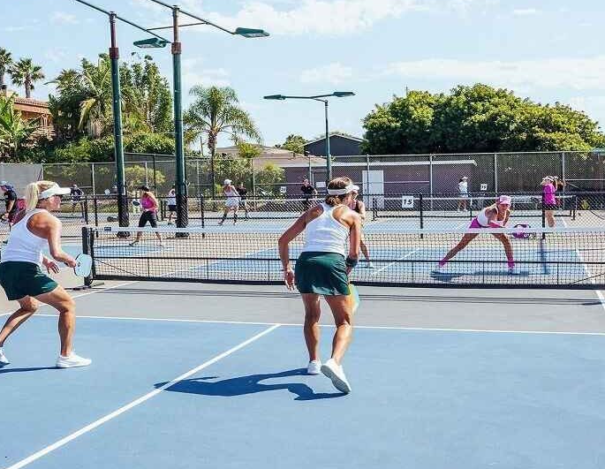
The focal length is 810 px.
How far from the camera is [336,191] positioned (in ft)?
21.3

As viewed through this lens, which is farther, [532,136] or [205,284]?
[532,136]

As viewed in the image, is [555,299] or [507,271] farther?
[507,271]

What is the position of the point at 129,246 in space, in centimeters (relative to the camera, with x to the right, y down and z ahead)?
(-409, 29, 1894)

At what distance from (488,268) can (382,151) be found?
3846cm

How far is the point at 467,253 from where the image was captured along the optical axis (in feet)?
53.0

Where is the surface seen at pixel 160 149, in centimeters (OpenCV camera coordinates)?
(-965, -575, 5453)

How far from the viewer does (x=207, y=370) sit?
693 centimetres

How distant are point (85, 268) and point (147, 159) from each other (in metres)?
37.8

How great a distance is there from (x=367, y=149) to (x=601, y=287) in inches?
1667

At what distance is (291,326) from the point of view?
890 centimetres

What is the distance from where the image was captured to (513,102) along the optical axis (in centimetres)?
4969

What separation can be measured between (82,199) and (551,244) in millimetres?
13491

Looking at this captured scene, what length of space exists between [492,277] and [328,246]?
6891mm

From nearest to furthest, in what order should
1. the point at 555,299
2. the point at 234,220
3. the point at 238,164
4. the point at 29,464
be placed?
the point at 29,464 → the point at 555,299 → the point at 234,220 → the point at 238,164

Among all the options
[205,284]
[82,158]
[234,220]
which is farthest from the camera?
[82,158]

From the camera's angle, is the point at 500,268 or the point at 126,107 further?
the point at 126,107

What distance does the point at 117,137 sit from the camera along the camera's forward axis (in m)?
21.0

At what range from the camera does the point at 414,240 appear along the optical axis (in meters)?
19.6

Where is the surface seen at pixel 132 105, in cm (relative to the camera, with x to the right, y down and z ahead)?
(-1250, -950, 5917)

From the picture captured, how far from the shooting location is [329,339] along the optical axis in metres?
8.15

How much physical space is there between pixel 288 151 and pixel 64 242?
178 feet

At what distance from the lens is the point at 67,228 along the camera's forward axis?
27018 mm
